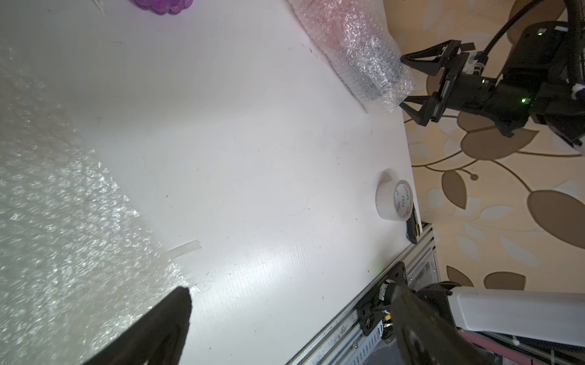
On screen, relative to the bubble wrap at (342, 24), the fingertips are lower.
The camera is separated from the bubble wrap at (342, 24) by 38cm.
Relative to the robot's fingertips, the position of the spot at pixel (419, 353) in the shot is lower.
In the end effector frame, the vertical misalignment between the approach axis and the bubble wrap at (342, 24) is 16cm up.
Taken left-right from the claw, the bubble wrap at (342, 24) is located 9cm to the right.
